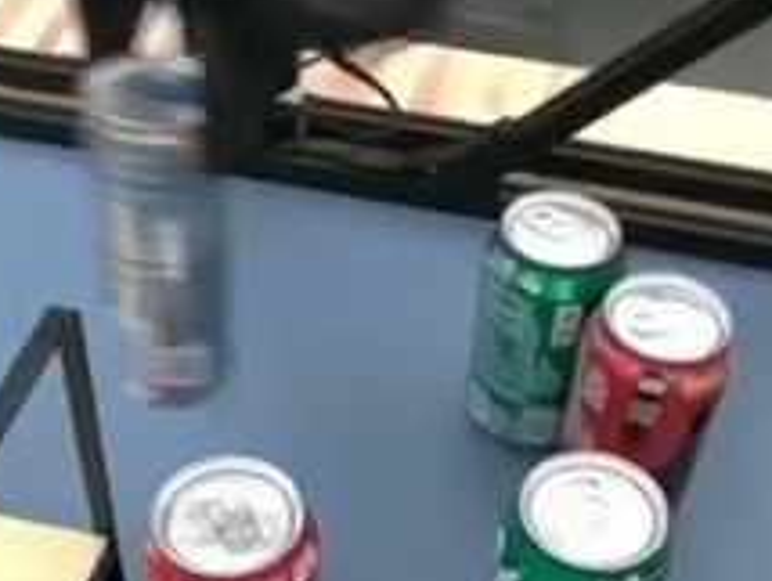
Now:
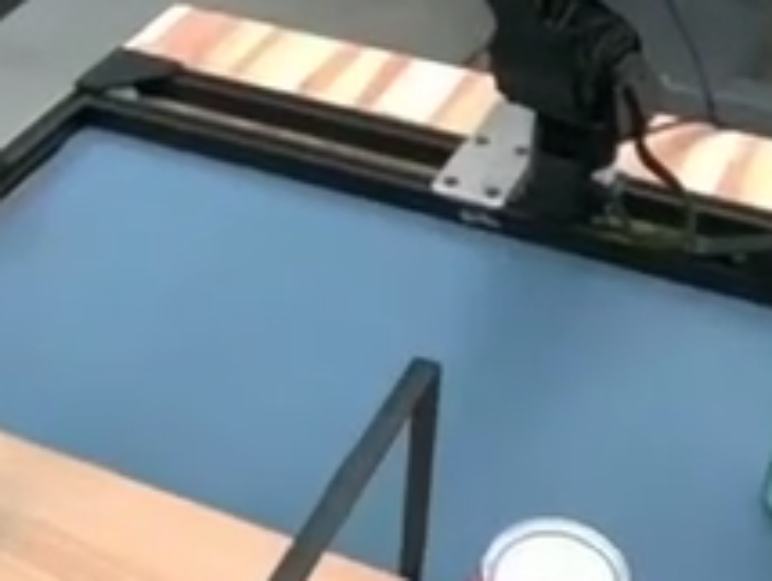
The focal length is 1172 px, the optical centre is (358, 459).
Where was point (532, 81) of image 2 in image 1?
[209, 7]
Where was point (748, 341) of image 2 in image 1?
[448, 252]
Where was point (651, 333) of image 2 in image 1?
[351, 255]
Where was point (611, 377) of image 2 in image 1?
[314, 303]
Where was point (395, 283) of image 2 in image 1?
[86, 229]
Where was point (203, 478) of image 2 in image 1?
out of view
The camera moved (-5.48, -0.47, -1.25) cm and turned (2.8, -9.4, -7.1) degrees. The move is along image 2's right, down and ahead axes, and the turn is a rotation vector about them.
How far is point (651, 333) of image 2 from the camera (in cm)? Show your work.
In image 1: (351, 255)
Lens distortion: small
Corrected for the turn = (351, 255) rotated by (-2.8, 9.4, 7.1) degrees = (566, 324)
Parallax in x = 566 - 651 = -85 px
Pixels from centre = 566 - 358 = 208 px
Depth = (focal length * move right - pixels from centre * move ahead) / parallax = (1172 * (-5.48) - 208 * (-1.25)) / (-85) = (-6422.56 - (-260)) / (-85) = -6162.56 / (-85) = 72.5 cm
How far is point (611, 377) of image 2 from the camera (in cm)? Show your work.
In image 1: (314, 303)
Lens distortion: small
Corrected for the turn = (314, 303) rotated by (-2.8, 9.4, 7.1) degrees = (523, 368)
Parallax in x = 523 - 611 = -88 px
Pixels from centre = 523 - 358 = 165 px
Depth = (focal length * move right - pixels from centre * move ahead) / parallax = (1172 * (-5.48) - 165 * (-1.25)) / (-88) = (-6422.56 - (-206.25)) / (-88) = -6216.31 / (-88) = 70.6 cm
